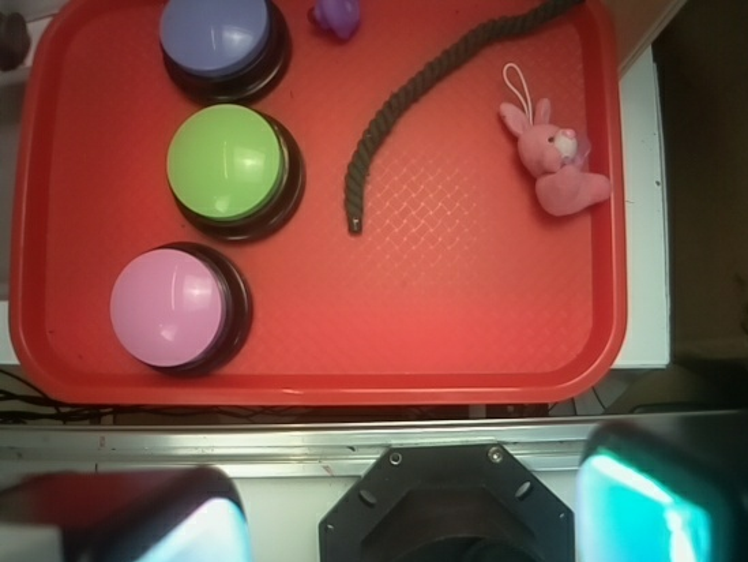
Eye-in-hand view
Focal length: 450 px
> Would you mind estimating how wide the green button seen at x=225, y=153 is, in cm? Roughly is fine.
7 cm
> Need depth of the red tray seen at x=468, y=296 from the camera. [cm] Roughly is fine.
Maybe 30 cm.
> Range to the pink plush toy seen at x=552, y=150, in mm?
Close to 274 mm.
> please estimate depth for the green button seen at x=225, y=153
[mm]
Roughly 264 mm from the viewpoint.
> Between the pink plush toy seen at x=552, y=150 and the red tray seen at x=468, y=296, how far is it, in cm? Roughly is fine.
About 10 cm apart.
